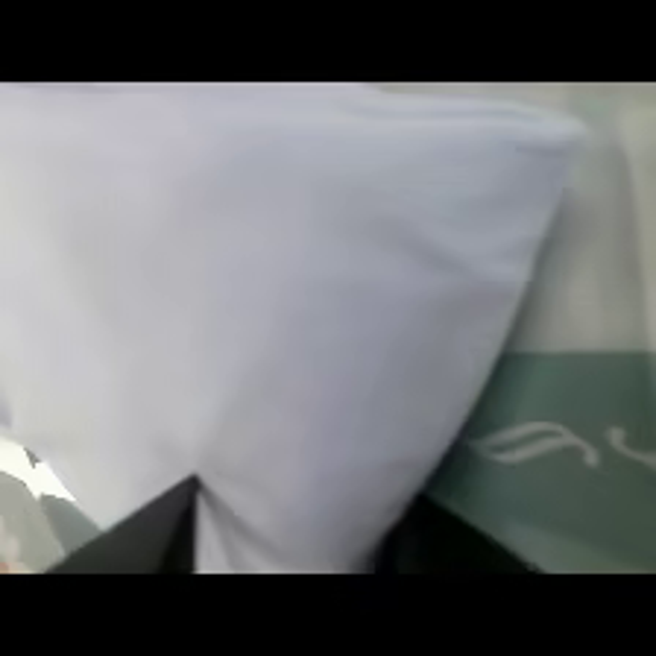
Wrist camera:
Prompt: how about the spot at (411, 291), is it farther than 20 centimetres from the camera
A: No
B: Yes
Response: A

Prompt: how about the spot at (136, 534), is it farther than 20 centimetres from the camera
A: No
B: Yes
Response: A

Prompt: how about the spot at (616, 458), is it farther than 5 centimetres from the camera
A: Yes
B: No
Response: A

